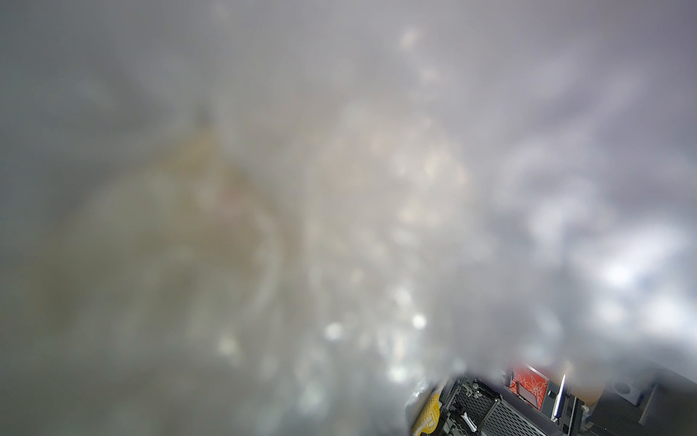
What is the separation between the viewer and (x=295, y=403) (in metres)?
0.065

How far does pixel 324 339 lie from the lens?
0.340 ft

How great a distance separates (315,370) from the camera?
9.8cm

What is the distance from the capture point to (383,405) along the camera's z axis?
6.4 centimetres

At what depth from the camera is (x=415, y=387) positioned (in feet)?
0.392

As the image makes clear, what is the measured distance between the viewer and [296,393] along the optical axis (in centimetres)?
6.8

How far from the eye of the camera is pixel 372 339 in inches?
4.39

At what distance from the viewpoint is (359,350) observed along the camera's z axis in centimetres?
10.7
